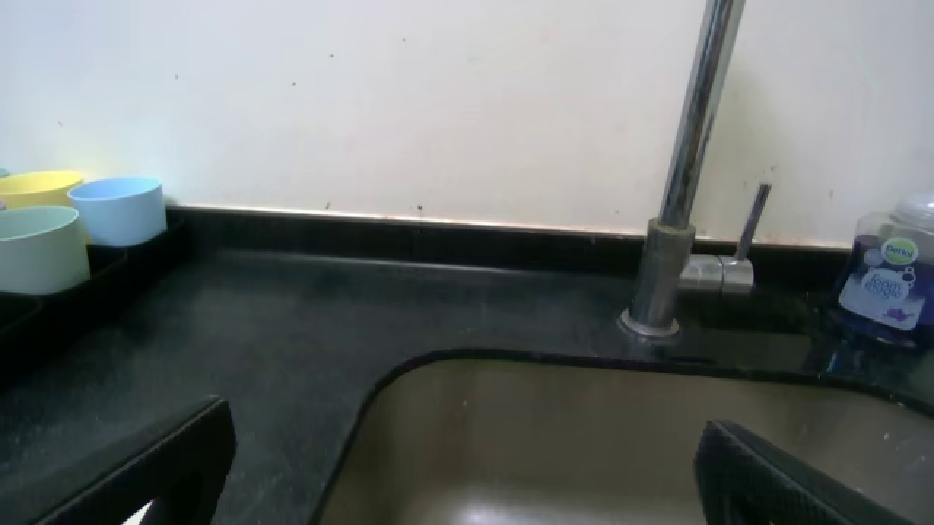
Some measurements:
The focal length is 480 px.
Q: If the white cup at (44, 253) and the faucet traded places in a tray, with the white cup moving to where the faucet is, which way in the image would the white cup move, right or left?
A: right
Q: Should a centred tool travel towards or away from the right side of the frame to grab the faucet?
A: towards
